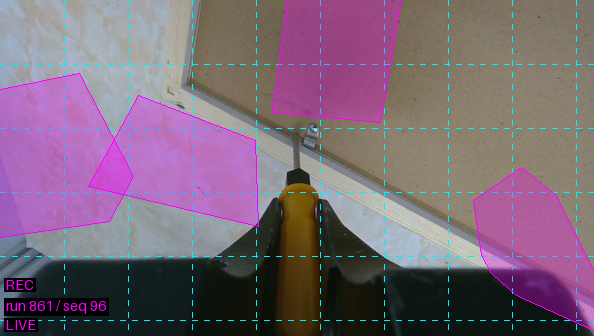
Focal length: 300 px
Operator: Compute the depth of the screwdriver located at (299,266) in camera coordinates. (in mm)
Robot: 96 mm
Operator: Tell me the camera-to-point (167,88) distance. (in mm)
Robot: 222 mm
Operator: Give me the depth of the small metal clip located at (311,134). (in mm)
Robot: 200 mm
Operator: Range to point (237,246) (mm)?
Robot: 89 mm
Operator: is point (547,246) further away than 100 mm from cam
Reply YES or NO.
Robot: YES
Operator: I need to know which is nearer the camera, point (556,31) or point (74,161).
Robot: point (556,31)
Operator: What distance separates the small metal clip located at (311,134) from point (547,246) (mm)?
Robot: 164 mm
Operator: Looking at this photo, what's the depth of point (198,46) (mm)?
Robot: 195 mm
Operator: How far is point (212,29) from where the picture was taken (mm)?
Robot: 185 mm
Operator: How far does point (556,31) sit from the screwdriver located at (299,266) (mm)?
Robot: 148 mm
